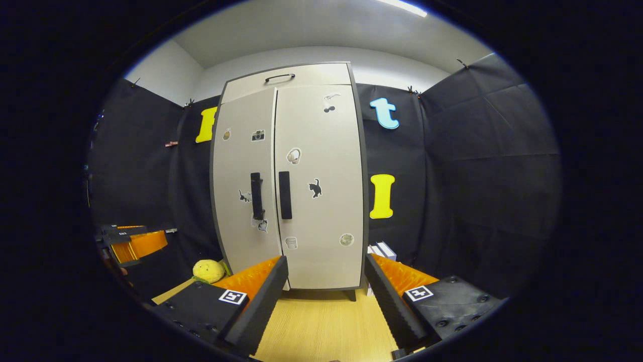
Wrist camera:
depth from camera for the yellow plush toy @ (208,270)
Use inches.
20.2 inches

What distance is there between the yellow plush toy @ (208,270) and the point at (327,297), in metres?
0.581 metres

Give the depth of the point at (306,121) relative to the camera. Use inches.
18.0 inches

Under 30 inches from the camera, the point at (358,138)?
yes

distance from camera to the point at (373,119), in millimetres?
968 millimetres

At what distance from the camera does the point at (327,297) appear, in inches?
20.6 inches

